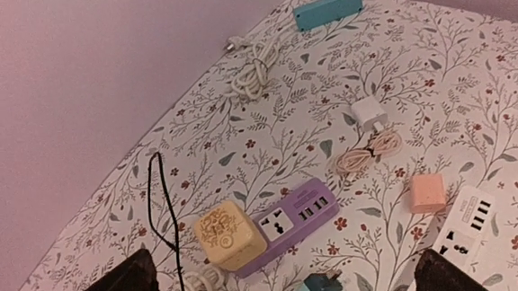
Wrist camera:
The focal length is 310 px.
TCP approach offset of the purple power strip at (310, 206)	218 mm
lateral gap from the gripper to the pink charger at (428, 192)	169 mm to the right
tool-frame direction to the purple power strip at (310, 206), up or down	down
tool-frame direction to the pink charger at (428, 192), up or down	down
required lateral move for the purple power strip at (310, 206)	right
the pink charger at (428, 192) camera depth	330 mm
